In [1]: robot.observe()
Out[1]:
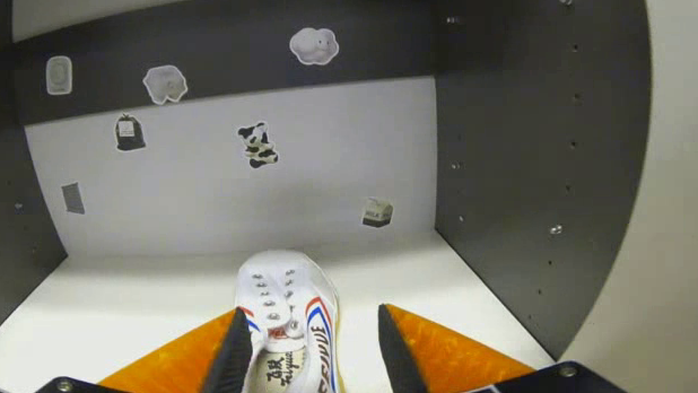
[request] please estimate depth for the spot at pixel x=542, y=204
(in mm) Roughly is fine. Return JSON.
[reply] {"estimate_mm": 238}
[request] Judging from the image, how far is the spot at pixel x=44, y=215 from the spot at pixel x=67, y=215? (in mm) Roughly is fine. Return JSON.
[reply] {"estimate_mm": 33}
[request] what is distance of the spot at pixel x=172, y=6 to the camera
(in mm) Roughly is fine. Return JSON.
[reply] {"estimate_mm": 283}
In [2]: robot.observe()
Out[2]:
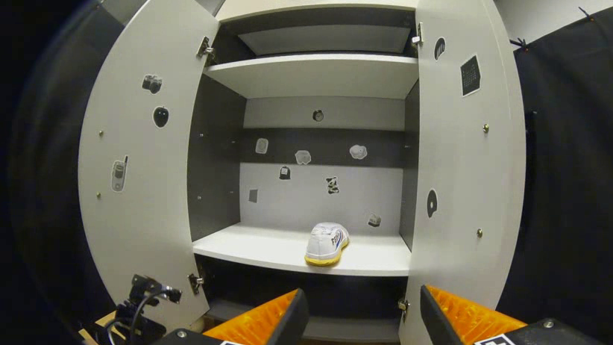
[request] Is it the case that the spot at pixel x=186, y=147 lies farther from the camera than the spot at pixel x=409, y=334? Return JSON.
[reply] {"estimate": true}
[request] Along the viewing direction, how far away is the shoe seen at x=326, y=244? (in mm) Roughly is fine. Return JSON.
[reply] {"estimate_mm": 419}
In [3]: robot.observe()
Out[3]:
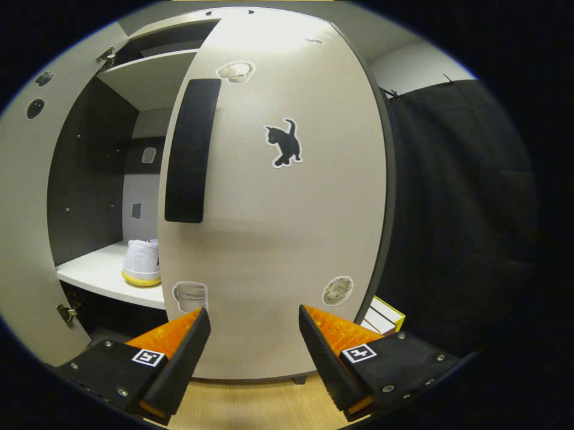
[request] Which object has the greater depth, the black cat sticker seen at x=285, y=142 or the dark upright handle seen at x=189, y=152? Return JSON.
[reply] {"estimate": "black cat sticker"}
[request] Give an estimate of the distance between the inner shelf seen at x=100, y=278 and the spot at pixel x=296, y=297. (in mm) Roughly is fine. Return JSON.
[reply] {"estimate_mm": 293}
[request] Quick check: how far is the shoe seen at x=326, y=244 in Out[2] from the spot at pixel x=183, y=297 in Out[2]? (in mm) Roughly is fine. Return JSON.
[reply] {"estimate_mm": 362}
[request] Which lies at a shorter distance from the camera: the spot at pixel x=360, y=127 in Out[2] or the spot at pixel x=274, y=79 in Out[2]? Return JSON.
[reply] {"estimate": "spot at pixel x=274, y=79 in Out[2]"}
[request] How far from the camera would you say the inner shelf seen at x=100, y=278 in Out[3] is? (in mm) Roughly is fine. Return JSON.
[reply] {"estimate_mm": 168}
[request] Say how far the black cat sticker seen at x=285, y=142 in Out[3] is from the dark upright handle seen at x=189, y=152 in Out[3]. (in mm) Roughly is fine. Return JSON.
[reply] {"estimate_mm": 91}
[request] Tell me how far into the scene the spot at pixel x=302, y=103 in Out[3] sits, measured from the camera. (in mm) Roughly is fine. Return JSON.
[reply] {"estimate_mm": 173}
